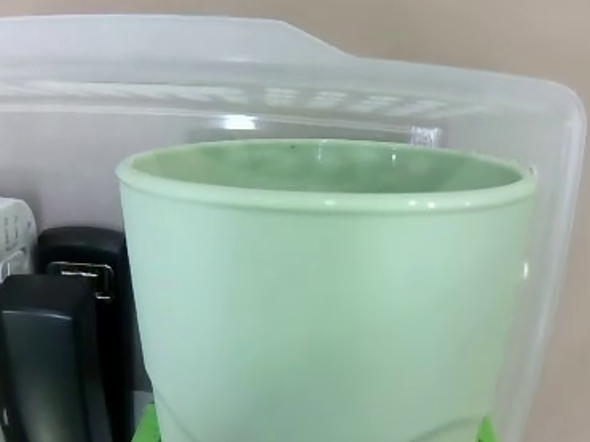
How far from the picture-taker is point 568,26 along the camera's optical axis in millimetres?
192

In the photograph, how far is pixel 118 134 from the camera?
191mm

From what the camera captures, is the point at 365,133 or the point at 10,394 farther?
the point at 365,133

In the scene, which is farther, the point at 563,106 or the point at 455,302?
the point at 563,106

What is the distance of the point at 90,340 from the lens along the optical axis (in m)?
0.160

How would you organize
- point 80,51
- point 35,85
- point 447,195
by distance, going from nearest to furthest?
point 447,195 < point 80,51 < point 35,85

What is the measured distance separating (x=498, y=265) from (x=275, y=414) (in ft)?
0.130

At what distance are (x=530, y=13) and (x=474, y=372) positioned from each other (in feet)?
0.510

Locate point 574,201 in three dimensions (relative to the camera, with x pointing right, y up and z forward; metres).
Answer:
(0.108, 0.008, 0.205)

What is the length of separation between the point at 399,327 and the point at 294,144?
6.5cm

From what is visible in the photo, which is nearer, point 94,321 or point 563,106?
point 94,321

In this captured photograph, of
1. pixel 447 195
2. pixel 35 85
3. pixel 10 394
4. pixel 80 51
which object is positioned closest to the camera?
pixel 447 195

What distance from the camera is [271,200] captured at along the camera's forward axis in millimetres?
71

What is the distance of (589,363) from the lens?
220mm

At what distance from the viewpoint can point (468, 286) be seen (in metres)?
0.079

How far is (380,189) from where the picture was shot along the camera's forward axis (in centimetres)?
13.0

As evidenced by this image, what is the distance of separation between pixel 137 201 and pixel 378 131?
129mm

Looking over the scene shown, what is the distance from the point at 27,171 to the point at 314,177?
0.117m

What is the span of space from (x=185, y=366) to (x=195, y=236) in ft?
0.072

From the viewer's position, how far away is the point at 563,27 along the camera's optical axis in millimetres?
192

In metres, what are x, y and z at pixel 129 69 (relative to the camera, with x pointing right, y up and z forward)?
(-0.040, 0.037, 0.134)

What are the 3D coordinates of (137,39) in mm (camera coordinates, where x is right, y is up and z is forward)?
(-34, 40, 120)

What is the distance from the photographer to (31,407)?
0.517ft
